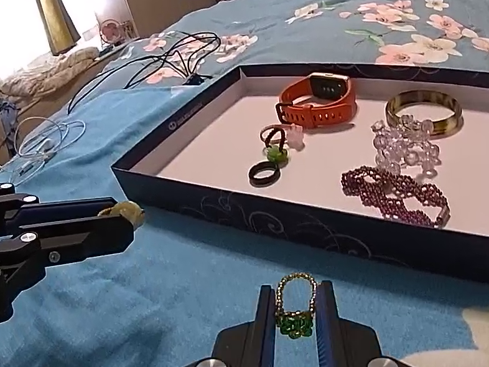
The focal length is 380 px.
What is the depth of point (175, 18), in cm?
248.2
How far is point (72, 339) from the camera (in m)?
0.188
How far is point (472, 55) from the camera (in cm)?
52.2
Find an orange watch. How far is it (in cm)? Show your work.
Position in the image: (320, 85)
Edges: (276, 106), (354, 94)
Size in pixels = √((354 − 276)² + (106 − 94)²) = 79 px
Physical size ≈ 6.6 cm
Distance from the camera = focal length × physical size / size in pixels = 380 × 6.6 / 79 = 31.7 cm
